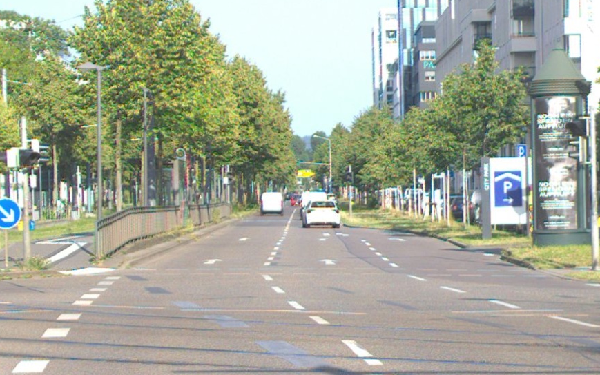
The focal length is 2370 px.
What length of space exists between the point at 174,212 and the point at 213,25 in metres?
7.09

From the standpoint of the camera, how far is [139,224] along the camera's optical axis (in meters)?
58.8

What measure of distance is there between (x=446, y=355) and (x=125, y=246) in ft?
109

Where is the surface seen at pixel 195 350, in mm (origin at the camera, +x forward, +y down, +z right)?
(22194, 1522, -986)

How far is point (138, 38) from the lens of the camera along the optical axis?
6613cm

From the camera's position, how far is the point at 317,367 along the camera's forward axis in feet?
65.1

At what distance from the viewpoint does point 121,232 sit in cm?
5378

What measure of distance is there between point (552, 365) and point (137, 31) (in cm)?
4672

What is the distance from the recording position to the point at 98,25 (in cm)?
6739

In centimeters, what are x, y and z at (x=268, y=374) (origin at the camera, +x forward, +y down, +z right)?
(1893, 149, -25)

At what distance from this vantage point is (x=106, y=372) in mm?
19424

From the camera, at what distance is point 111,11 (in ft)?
219

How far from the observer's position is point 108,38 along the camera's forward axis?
66.0m

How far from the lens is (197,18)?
250ft

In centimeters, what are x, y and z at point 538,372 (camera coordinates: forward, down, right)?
(1927, 150, 195)
